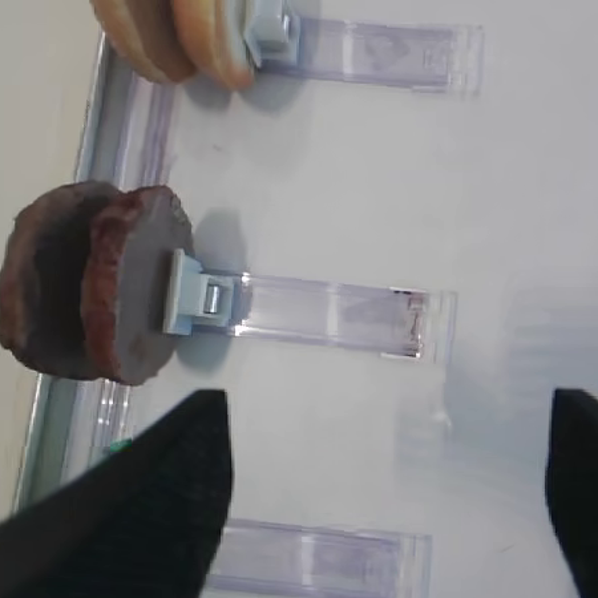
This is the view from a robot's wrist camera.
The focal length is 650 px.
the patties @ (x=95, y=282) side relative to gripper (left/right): Left.
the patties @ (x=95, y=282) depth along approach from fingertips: 0.131 metres.
